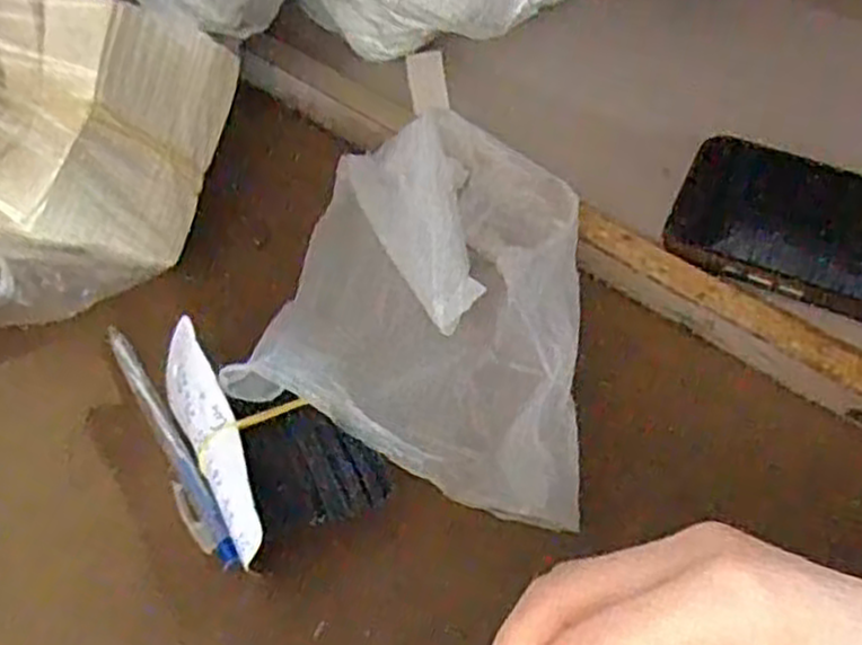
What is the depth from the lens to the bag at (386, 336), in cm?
38.6
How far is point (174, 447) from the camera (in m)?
0.373
